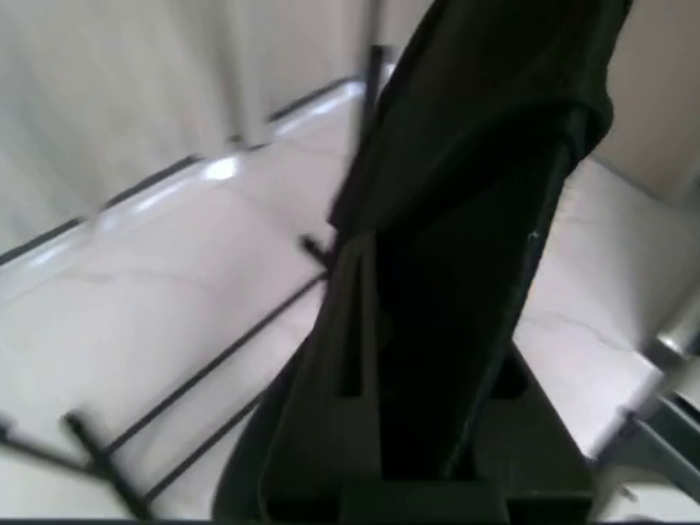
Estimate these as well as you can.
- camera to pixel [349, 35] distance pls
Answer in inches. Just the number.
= 62.0
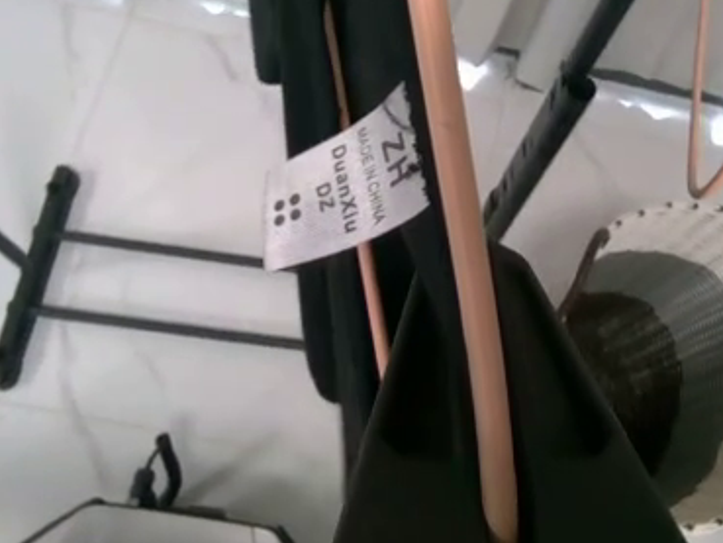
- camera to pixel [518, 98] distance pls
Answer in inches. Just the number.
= 52.9
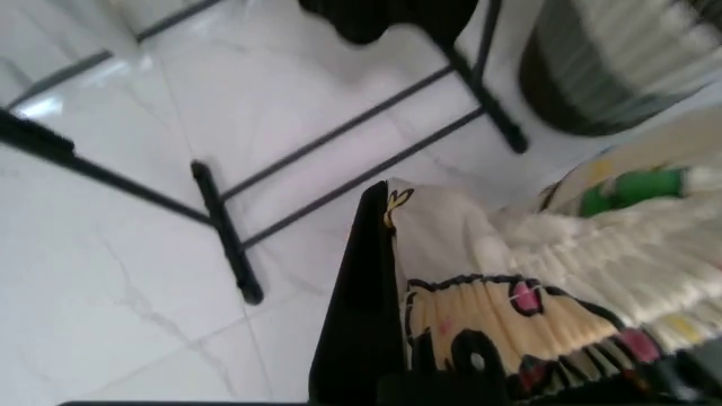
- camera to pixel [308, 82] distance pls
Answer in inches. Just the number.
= 38.9
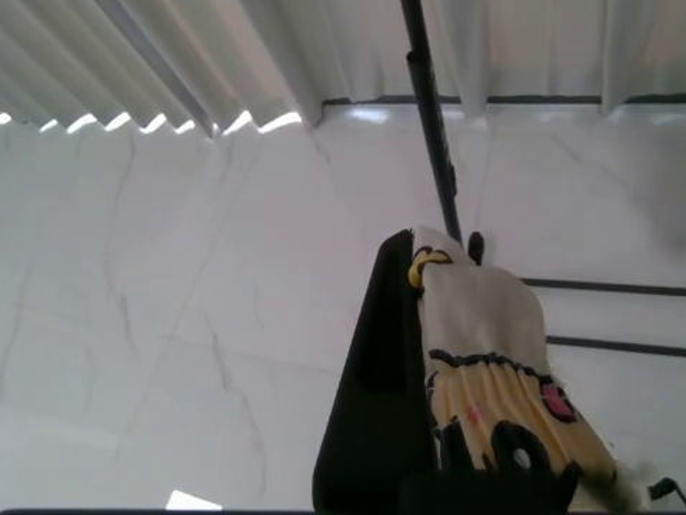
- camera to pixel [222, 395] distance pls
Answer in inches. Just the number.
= 48.1
